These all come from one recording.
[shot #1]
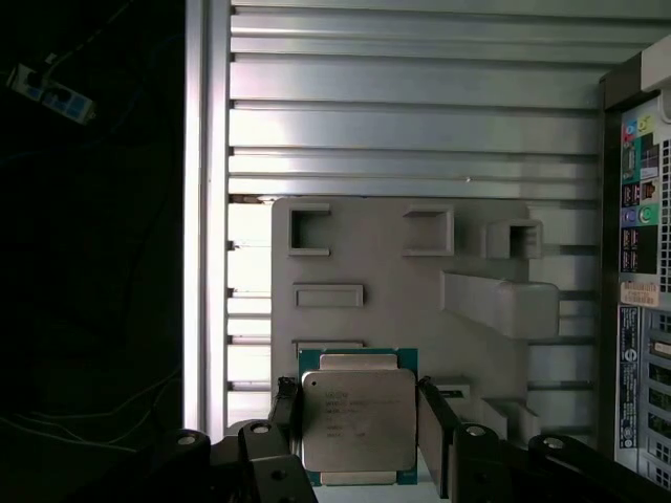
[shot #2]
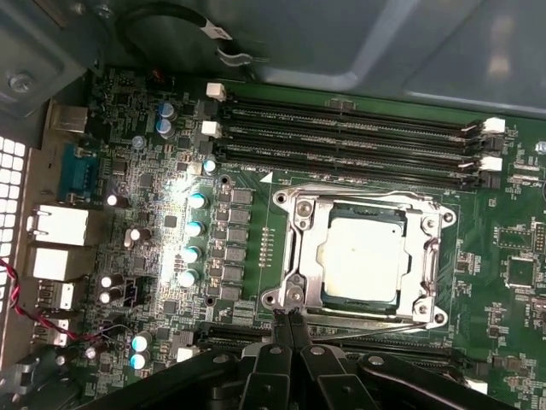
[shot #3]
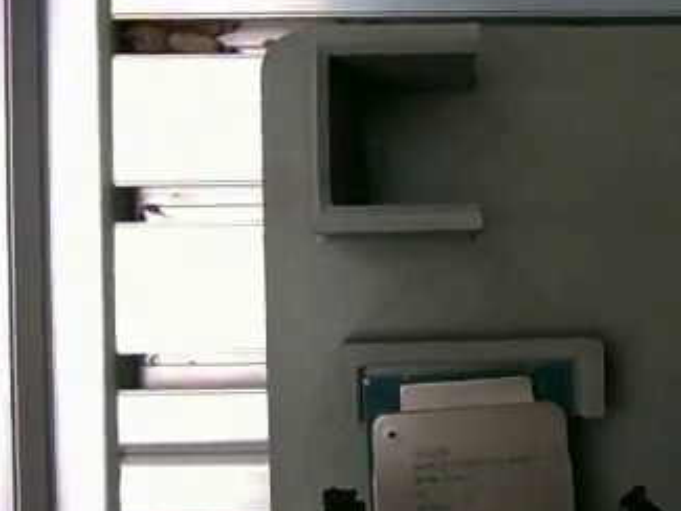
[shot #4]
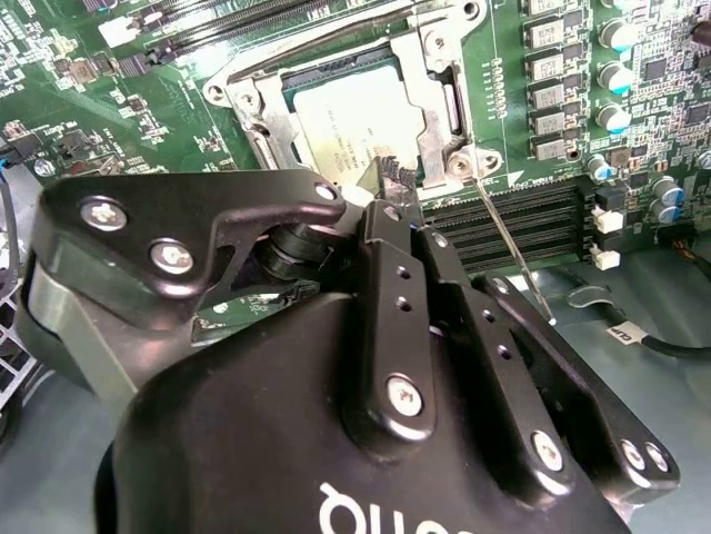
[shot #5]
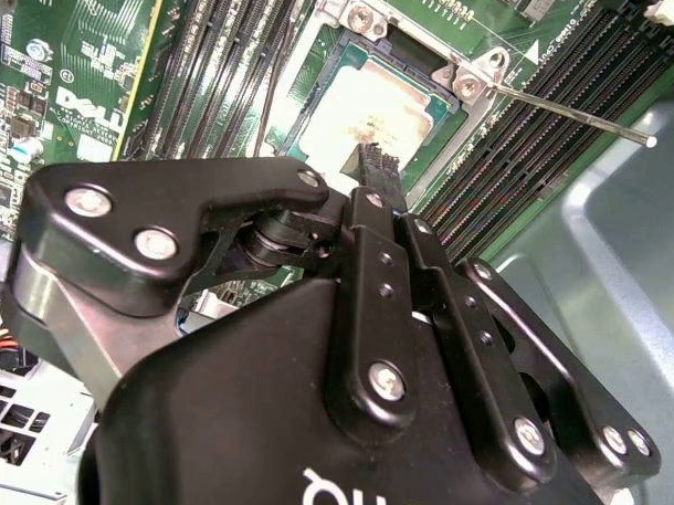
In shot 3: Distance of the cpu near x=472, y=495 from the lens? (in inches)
6.9 inches
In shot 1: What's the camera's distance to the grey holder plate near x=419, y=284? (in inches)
13.7 inches
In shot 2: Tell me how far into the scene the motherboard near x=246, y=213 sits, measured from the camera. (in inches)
7.2 inches
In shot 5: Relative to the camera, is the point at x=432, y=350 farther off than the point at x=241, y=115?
no
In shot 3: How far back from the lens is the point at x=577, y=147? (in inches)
7.4 inches
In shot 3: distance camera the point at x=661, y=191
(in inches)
7.3 inches
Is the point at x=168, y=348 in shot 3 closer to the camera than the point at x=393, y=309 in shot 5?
no
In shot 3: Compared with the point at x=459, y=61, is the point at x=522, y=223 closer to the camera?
no
